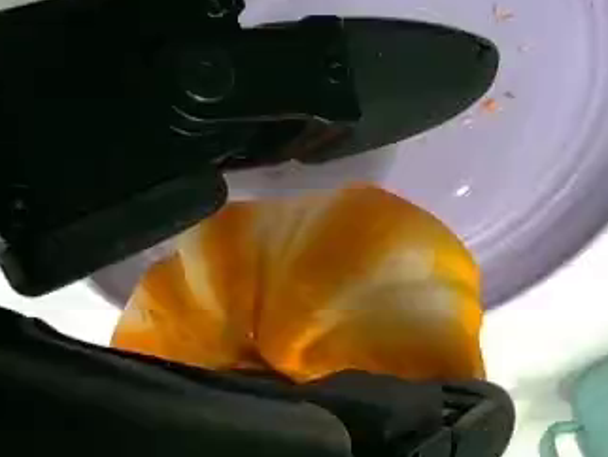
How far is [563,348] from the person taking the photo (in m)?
0.37

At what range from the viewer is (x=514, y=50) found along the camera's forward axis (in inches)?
8.88

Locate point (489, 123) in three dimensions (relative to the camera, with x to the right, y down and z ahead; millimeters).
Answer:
(62, -35, 246)

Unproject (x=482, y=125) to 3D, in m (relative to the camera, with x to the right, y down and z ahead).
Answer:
(0.060, -0.035, 0.246)

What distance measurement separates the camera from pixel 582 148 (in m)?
0.25

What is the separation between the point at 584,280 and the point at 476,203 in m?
0.09

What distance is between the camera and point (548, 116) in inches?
9.62

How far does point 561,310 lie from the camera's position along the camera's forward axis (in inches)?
13.50

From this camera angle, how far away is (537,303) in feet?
1.10

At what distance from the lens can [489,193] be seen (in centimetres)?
26.7

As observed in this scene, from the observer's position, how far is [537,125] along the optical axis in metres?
0.25

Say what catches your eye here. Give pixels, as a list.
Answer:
- roll [312,291]

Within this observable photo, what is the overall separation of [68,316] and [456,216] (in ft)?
0.48
